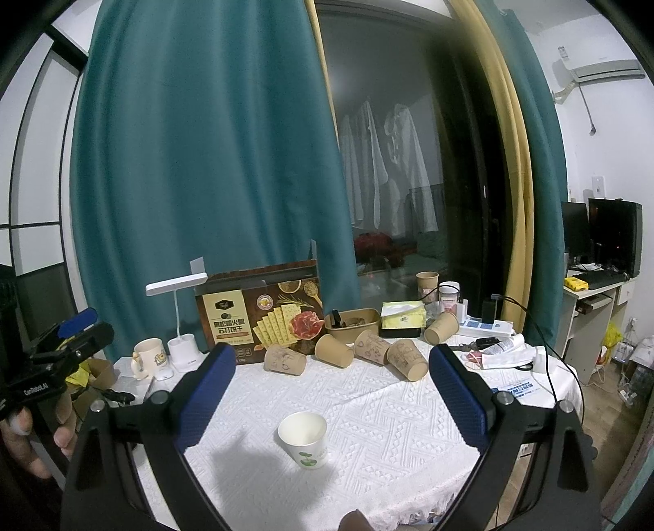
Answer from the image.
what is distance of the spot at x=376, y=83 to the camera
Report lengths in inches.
39.3 inches.
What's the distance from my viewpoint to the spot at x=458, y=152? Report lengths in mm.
1072 millimeters.
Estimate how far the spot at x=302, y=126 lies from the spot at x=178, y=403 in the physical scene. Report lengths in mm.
690 millimeters.
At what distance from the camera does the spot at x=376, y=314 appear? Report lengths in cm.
76.2 centimeters.
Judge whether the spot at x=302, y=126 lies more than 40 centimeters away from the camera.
Yes.
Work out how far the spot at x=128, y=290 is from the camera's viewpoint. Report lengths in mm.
632 millimeters.
